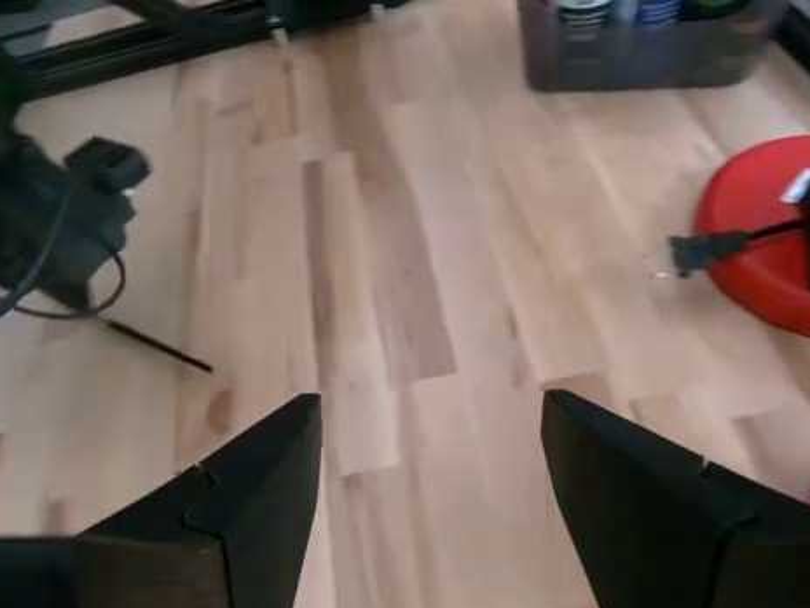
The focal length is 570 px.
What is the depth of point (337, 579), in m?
0.291
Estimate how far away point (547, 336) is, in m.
0.349
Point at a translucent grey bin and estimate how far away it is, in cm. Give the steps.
Location: (688, 53)
Endpoints: (522, 45), (765, 45)
Span in pixels = 765 - 522 = 243 px
Physical span ~ 17.7 cm
Depth = focal length * physical span / span in pixels = 570 * 17.7 / 243 = 41.5 cm
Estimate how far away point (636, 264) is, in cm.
36.7
